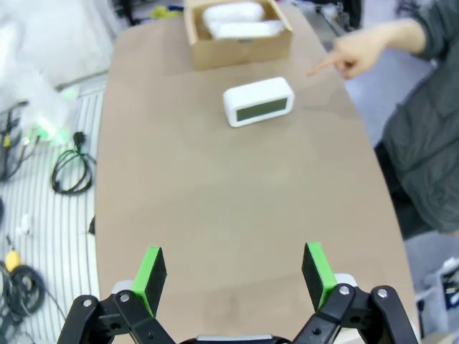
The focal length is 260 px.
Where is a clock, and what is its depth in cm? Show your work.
Pixel: (260, 100)
Edge pixels: (224, 110), (292, 92)
Size in the image = sqrt((292 - 224)^2 + (110 - 92)^2) = 70 px
Actual size ≈ 13.9 cm
Distance from the camera = focal length * actual size / size in the image = 260 * 13.9 / 70 = 51.6 cm
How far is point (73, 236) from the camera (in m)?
0.601
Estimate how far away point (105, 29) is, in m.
1.618
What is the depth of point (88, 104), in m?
0.771
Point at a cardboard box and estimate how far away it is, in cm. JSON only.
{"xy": [211, 53], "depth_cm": 56.5}
